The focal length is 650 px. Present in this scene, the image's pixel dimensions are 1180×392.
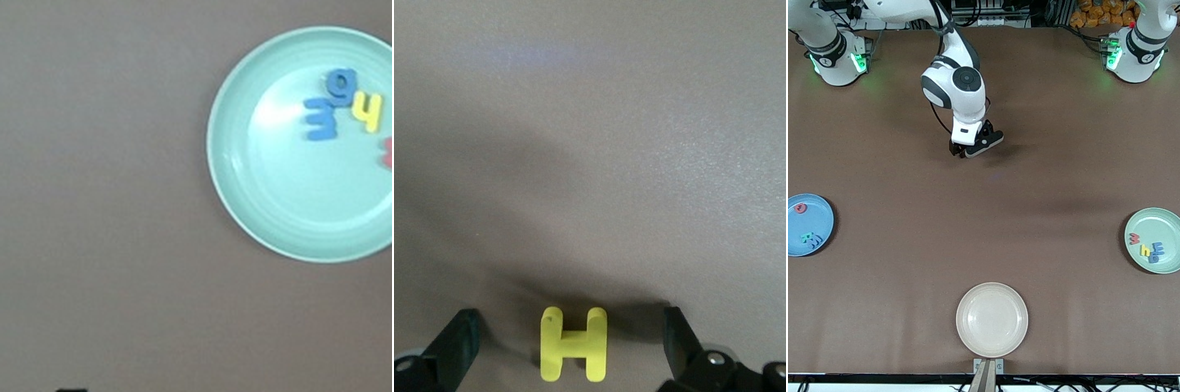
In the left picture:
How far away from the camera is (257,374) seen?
603 millimetres

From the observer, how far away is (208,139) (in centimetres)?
56.1

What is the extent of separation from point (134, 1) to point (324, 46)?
174mm

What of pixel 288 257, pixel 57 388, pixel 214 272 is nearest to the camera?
pixel 288 257

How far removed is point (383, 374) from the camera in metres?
0.575

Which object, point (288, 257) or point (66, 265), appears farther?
point (66, 265)

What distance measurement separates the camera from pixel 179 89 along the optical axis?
590mm

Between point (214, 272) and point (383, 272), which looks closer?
point (383, 272)

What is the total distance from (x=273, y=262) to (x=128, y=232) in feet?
0.447

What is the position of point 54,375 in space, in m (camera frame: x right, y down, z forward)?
(-0.129, 0.169, 0.650)

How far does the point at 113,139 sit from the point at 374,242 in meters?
0.251

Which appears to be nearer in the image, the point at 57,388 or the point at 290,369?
the point at 290,369

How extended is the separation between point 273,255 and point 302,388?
12.6cm

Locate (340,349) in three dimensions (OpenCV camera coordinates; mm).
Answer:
(132, 140, 582)

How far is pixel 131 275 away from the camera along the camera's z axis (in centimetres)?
62.0

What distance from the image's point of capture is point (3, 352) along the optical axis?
65.9 cm

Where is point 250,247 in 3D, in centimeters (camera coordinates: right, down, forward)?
(5.1, 4.6, 59.1)

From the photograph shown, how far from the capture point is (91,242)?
0.626 meters

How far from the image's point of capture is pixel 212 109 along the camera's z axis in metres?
0.585

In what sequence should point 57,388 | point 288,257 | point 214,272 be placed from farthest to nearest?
1. point 57,388
2. point 214,272
3. point 288,257

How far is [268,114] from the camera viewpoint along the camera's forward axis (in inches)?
22.35

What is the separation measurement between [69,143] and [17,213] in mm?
83

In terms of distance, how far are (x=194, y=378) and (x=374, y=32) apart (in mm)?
354
